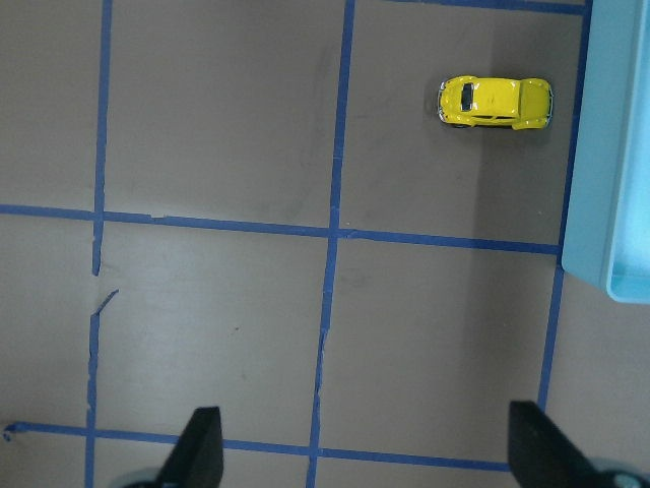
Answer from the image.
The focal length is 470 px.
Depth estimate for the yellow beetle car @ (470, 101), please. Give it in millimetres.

about 453 millimetres

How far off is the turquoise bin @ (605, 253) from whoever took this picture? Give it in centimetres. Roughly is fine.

about 40 centimetres

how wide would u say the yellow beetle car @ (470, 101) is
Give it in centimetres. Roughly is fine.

about 4 centimetres

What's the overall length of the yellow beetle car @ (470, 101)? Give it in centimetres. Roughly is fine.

about 11 centimetres

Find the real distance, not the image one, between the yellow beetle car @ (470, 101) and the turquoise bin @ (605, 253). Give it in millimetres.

about 184 millimetres

